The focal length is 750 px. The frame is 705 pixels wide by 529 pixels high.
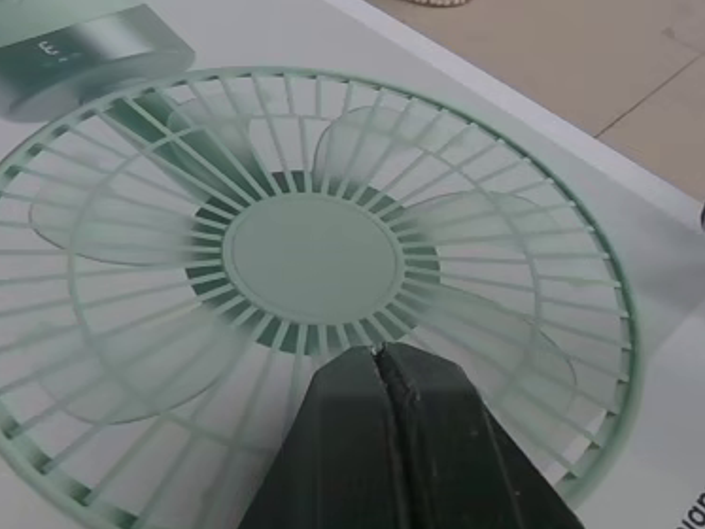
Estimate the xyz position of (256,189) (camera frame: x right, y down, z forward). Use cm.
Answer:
(-1.7, -1.3, 13.5)

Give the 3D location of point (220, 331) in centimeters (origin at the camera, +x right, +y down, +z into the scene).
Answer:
(-2.0, 1.0, 11.1)

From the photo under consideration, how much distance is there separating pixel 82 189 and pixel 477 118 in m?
0.081

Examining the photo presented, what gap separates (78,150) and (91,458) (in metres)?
0.063

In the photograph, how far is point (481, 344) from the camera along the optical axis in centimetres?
11.8

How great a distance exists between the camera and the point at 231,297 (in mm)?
116

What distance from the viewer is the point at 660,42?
396mm

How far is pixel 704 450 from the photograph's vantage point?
110 mm

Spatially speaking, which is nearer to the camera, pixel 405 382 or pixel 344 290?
pixel 405 382

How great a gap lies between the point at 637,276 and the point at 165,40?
108mm

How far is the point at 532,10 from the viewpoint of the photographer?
1.311ft

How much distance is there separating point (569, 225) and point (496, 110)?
35 millimetres

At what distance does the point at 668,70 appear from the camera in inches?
14.78

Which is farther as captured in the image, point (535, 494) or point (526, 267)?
point (526, 267)

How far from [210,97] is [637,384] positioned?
0.097m

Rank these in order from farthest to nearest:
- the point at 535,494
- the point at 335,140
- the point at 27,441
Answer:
the point at 335,140
the point at 27,441
the point at 535,494

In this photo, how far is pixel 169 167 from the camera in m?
0.135

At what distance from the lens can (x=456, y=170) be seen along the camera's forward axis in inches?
5.82

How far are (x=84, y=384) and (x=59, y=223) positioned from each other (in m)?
0.032

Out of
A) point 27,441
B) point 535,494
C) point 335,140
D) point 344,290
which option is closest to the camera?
point 535,494

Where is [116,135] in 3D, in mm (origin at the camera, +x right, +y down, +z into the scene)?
(-43, -24, 139)

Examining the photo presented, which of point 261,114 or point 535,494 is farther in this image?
point 261,114

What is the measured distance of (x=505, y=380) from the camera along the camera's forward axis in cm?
11.3
